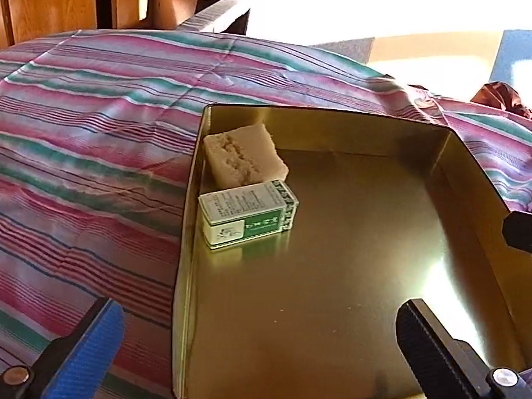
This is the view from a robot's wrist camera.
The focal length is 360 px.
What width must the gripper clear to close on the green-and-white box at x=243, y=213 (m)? 0.041 m
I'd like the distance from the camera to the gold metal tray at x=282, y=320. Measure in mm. 238 mm
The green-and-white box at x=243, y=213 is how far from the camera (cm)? 26.4 cm
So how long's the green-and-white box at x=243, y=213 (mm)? 76 mm
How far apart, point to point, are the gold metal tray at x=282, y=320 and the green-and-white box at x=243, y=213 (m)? 0.083 m
